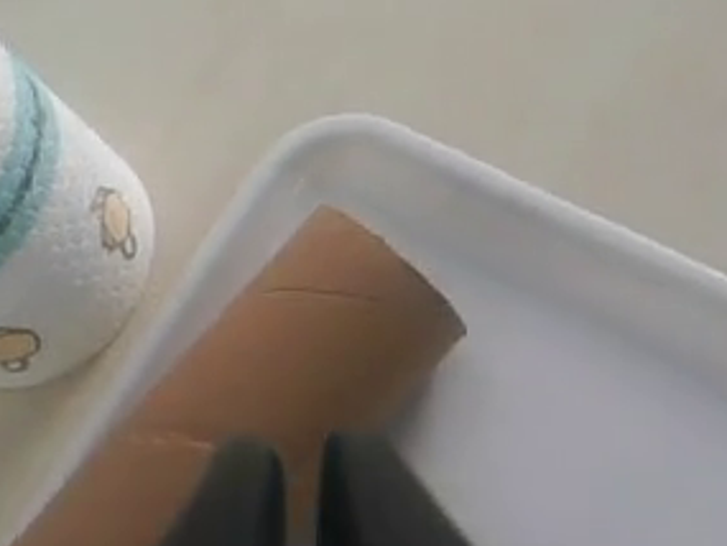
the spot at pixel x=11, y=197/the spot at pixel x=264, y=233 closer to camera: the spot at pixel x=11, y=197
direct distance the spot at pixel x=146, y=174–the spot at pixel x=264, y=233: 5.0 cm
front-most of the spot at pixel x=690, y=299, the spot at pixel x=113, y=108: the spot at pixel x=690, y=299
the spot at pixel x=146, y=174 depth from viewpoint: 38.6 cm
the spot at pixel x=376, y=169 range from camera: 35.7 cm
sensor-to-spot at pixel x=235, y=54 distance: 39.1 cm
